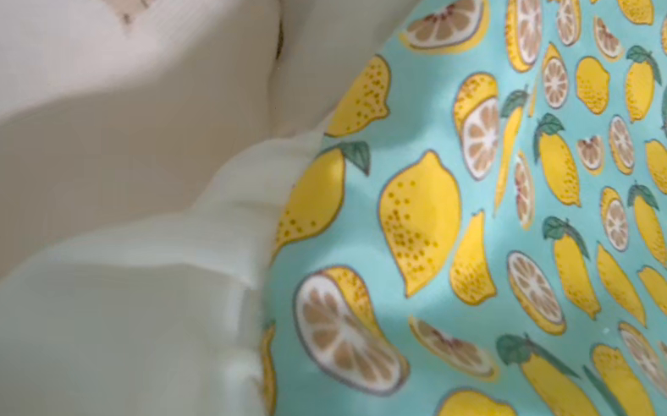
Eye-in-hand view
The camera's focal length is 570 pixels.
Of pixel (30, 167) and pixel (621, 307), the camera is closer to pixel (30, 167).
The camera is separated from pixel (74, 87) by 11 cm.
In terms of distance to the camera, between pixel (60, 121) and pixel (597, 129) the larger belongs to pixel (597, 129).
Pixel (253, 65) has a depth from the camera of 16 cm.
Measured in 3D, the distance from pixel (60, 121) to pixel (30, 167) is 1 cm.
